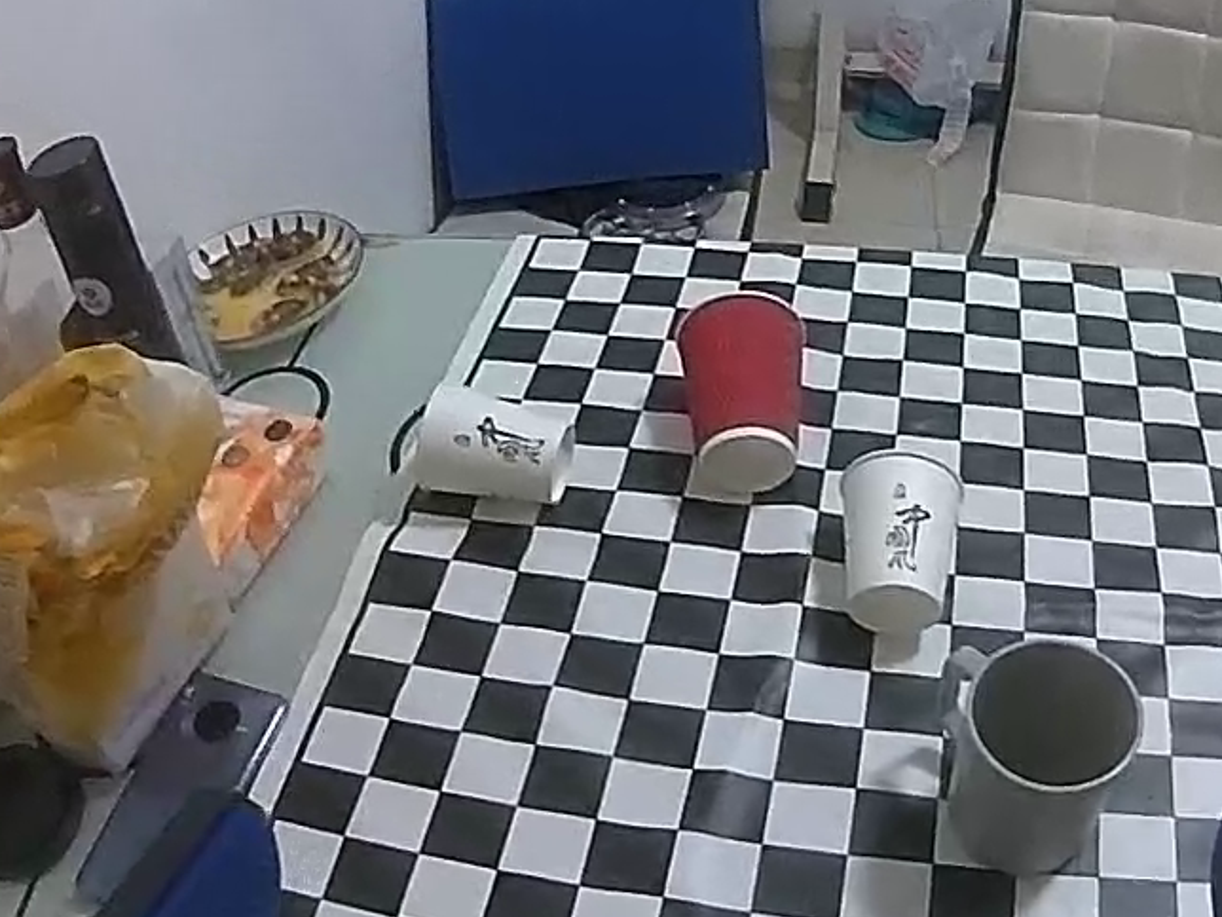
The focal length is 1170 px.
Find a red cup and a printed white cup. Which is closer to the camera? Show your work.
Red cup: pixel (740, 390), depth ≈ 74.9 cm
Printed white cup: pixel (900, 538), depth ≈ 66.5 cm
Comparison: 66.5 < 74.9
Answer: printed white cup
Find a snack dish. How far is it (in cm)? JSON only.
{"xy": [274, 276], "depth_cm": 94.2}
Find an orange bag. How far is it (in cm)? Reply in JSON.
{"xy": [57, 528], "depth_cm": 47.0}
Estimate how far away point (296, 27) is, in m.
1.116
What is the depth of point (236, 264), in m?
0.957
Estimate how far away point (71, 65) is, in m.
0.764
